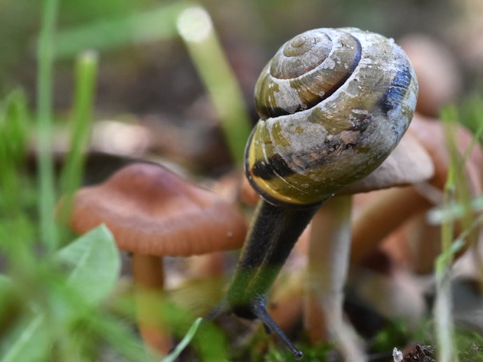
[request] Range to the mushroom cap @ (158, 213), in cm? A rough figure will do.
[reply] 11
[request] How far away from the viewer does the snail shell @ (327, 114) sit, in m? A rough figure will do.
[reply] 0.10
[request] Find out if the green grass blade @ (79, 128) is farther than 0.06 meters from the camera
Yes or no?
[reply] Yes.
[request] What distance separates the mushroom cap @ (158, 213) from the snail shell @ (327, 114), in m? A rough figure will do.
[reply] 0.03
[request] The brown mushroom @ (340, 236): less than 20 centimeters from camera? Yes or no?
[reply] Yes.
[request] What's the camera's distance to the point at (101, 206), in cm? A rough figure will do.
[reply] 11
